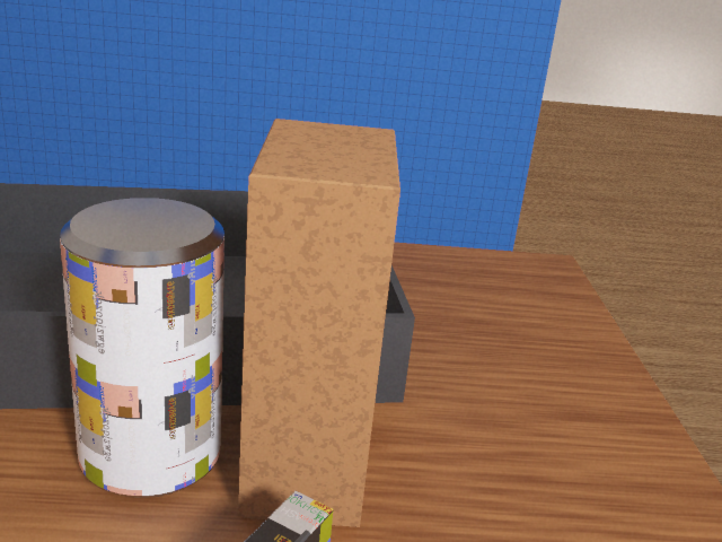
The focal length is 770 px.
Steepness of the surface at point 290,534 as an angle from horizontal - 0 deg
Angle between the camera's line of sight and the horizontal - 25 deg
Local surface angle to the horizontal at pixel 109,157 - 90 deg
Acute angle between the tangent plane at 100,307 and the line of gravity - 0 deg
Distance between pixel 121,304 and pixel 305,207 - 3.3 inches
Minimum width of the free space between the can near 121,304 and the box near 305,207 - 0.6 inches
